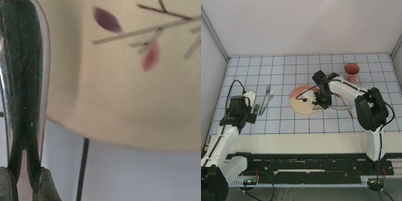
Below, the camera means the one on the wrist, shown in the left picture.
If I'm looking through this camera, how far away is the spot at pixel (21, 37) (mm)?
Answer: 115 mm.
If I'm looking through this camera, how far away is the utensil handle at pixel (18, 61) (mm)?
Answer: 117 mm.
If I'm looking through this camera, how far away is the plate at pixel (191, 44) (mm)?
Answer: 152 mm.
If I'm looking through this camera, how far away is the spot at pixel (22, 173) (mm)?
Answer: 128 mm.
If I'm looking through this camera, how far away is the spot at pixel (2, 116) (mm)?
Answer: 161 mm.
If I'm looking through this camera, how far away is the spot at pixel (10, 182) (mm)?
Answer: 117 mm.
